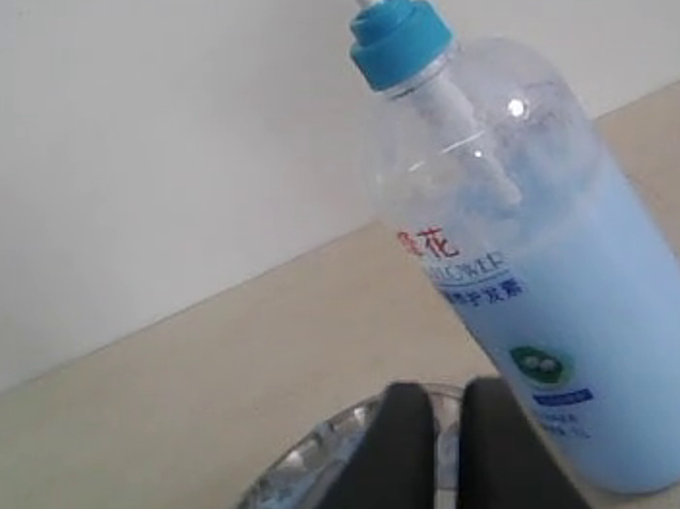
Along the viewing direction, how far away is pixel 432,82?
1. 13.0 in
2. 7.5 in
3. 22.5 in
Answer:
1
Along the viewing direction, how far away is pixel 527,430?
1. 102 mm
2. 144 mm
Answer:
1
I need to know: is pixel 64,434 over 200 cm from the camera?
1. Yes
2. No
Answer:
2
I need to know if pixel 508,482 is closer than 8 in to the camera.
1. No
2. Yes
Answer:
2
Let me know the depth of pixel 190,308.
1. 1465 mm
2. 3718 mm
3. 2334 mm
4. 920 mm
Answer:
4
